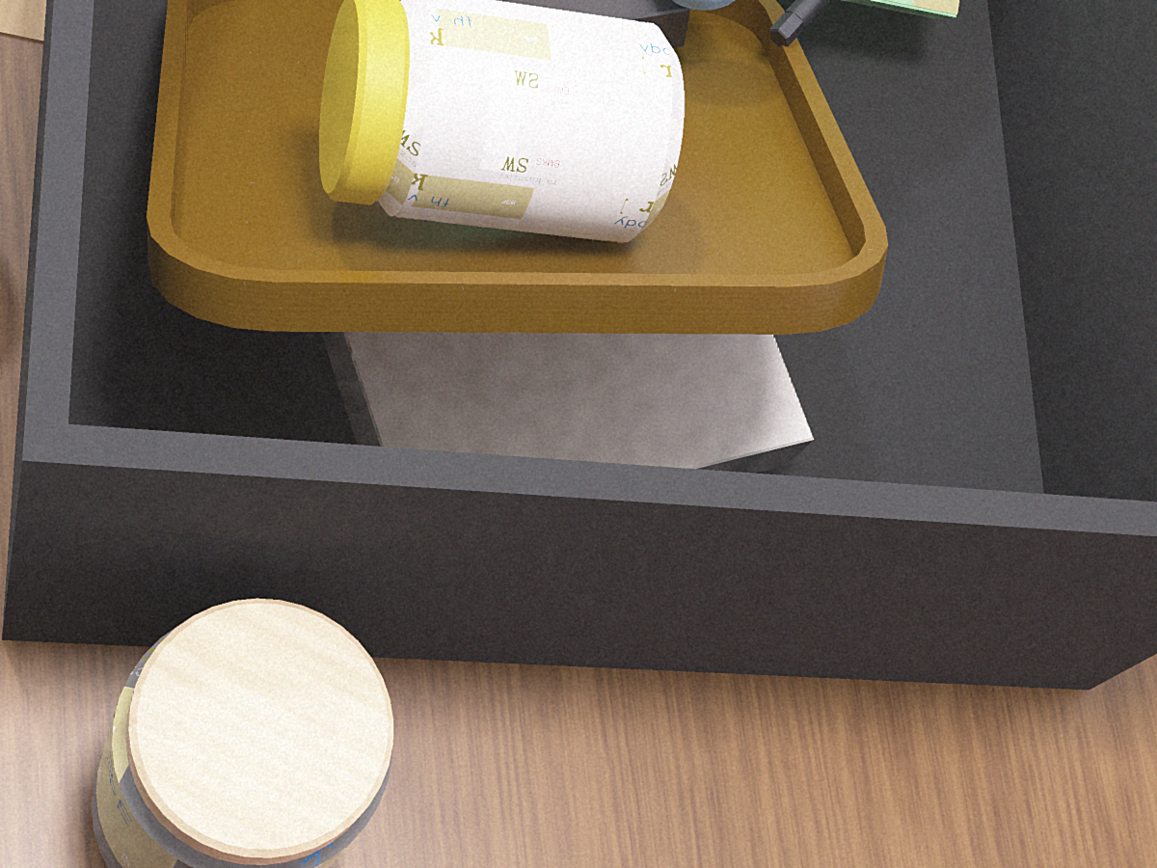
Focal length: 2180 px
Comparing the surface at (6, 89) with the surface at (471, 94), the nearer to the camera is the surface at (471, 94).
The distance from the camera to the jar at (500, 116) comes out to 63.4 centimeters.
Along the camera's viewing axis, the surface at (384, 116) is 62.8 centimeters out.
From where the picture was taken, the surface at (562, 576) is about 67.7 centimeters away.
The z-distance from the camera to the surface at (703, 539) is 64.8 centimeters.
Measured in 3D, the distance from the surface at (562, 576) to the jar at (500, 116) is 14.4 centimeters.
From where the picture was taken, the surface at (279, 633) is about 63.4 centimeters away.
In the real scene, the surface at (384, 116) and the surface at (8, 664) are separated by 23.4 centimeters, point to point.
